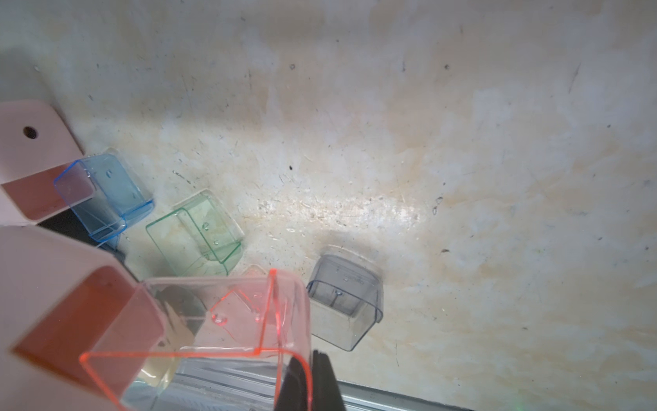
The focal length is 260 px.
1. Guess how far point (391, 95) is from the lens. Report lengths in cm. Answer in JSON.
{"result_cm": 14.7}
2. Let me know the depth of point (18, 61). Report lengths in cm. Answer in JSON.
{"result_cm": 18.4}
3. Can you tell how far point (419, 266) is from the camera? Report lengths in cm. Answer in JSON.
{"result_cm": 19.5}
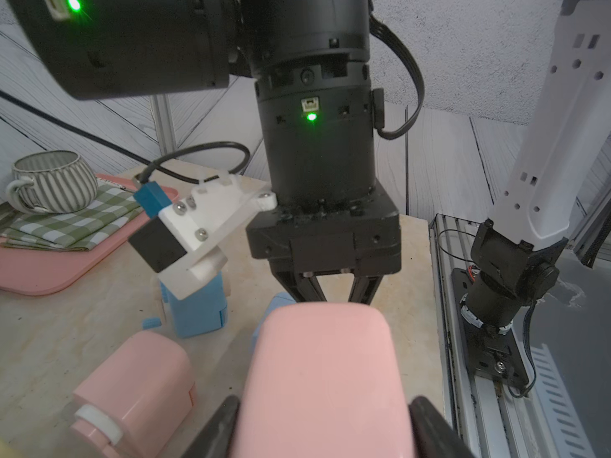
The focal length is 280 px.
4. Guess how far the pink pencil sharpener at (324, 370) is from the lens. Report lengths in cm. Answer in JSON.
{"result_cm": 8.1}
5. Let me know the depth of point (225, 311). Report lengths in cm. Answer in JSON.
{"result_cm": 33.6}
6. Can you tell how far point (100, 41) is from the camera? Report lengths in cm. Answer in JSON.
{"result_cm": 9.3}
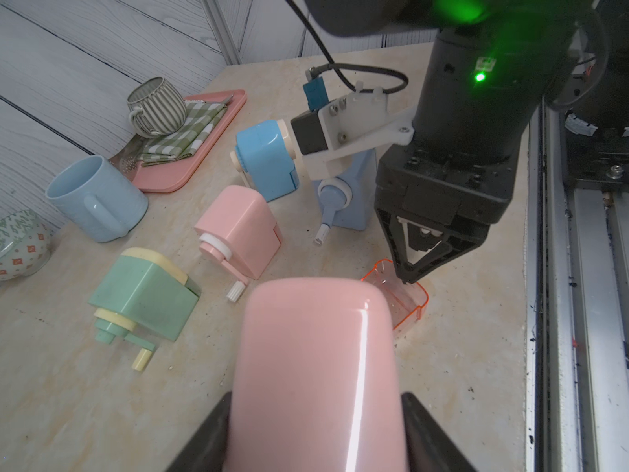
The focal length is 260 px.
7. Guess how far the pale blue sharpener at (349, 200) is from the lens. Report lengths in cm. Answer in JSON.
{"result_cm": 26.3}
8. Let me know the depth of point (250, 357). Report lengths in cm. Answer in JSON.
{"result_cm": 7.7}
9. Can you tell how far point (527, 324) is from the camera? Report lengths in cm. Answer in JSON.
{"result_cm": 21.3}
